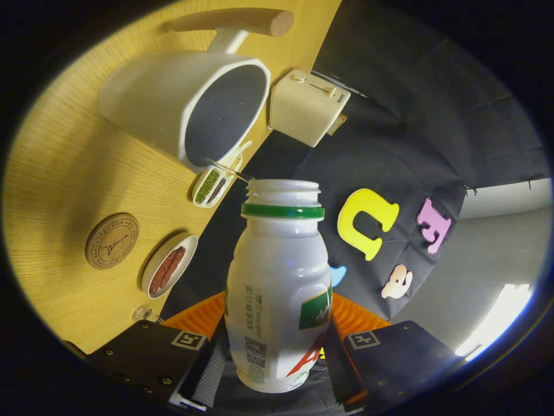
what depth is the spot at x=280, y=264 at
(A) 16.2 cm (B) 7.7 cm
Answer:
B
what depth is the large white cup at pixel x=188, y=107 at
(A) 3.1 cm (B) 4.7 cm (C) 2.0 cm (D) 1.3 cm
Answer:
B
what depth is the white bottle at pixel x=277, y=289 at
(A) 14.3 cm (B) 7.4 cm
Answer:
B
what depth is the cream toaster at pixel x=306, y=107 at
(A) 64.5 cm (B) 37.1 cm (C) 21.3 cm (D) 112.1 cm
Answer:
B
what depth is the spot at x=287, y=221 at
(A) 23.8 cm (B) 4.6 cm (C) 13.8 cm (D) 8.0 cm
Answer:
D
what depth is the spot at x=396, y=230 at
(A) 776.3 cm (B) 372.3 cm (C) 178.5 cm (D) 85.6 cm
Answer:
D
